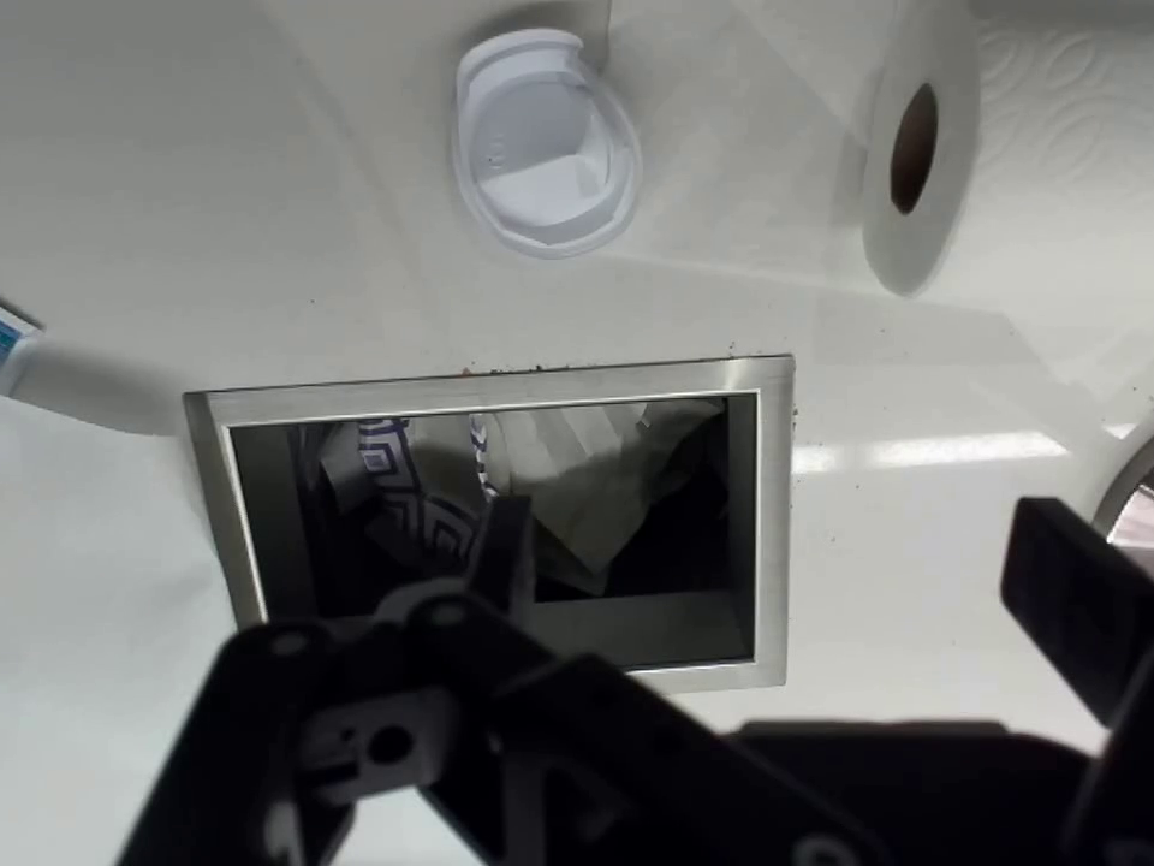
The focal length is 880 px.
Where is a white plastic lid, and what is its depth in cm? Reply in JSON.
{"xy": [549, 164], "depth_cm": 36.8}
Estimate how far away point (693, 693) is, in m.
0.49
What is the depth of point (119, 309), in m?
0.40
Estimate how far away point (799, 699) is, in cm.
49.5
